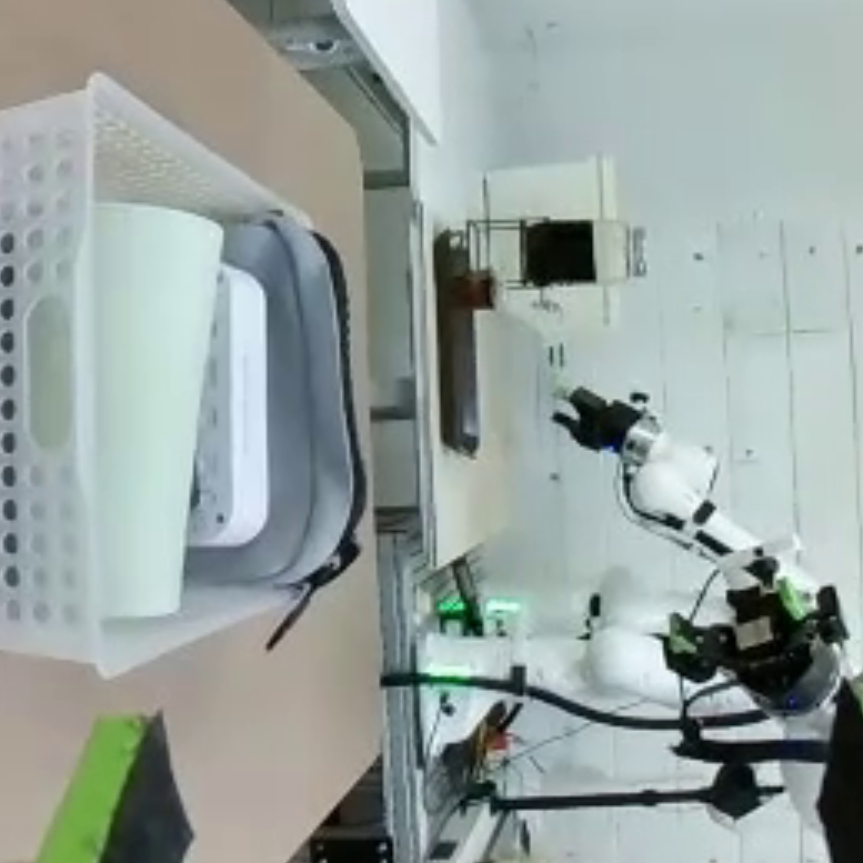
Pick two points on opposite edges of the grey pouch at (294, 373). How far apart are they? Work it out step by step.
Physical size ~ 18.4 cm
Edge pixels: (270, 585), (311, 230)
Apparent size = sqrt((311 - 270)**2 + (585 - 230)**2) = 357 px
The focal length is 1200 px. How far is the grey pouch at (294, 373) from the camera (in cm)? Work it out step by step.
Depth = focal length * physical size / apparent size = 1200 * 18.4 / 357 = 61.8 cm
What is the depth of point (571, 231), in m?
2.596
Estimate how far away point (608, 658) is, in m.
2.115
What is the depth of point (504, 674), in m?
2.133
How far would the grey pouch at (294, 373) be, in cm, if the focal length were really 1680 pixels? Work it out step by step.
Depth = focal length * physical size / apparent size = 1680 * 18.4 / 357 = 86.6 cm
